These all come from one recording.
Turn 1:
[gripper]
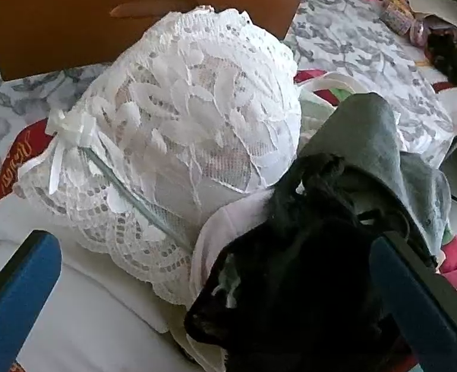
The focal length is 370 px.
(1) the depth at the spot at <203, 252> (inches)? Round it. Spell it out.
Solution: six inches
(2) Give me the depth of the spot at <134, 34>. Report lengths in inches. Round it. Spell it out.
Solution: fifteen inches
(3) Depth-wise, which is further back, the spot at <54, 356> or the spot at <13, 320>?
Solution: the spot at <54, 356>
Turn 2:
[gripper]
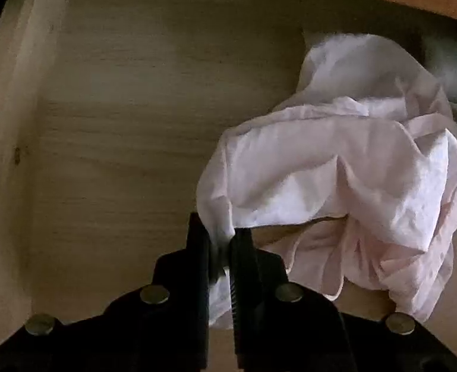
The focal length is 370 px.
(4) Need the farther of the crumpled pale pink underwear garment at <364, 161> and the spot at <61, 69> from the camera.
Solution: the spot at <61, 69>
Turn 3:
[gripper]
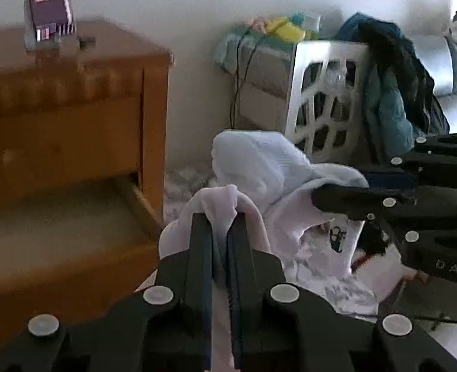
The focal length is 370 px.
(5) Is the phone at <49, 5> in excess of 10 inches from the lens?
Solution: yes
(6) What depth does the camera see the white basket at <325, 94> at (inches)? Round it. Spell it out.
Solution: forty-one inches
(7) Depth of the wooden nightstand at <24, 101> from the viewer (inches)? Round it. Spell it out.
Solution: eighteen inches
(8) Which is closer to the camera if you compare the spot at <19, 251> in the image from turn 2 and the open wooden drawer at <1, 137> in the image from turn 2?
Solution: the open wooden drawer at <1, 137> in the image from turn 2
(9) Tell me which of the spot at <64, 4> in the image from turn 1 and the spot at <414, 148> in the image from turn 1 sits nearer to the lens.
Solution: the spot at <64, 4> in the image from turn 1
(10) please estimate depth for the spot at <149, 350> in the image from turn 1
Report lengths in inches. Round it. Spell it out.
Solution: seven inches
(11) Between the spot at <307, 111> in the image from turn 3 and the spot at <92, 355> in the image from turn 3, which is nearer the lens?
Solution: the spot at <92, 355> in the image from turn 3
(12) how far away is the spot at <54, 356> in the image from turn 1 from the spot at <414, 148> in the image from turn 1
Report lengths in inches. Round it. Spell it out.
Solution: twenty-five inches
